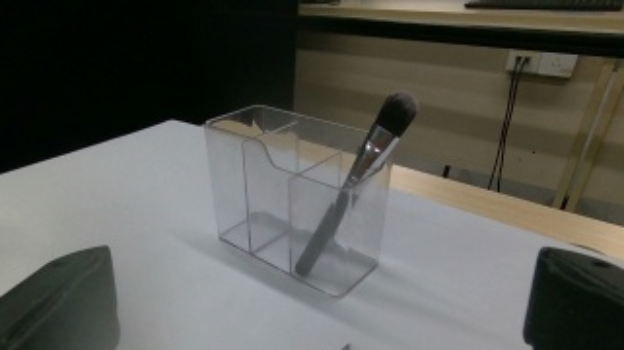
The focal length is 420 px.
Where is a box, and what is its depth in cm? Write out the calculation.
Position in the image: (282, 152)
Edge pixels: (213, 180), (383, 221)
Apparent size = √((383 − 213)² + (221 − 180)²) = 175 px
Real size ≈ 13.0 cm
Distance = focal length × real size ÷ apparent size = 420 × 13.0 ÷ 175 = 31.2 cm
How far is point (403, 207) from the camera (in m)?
0.397
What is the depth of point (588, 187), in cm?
129.9
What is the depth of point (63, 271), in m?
0.075
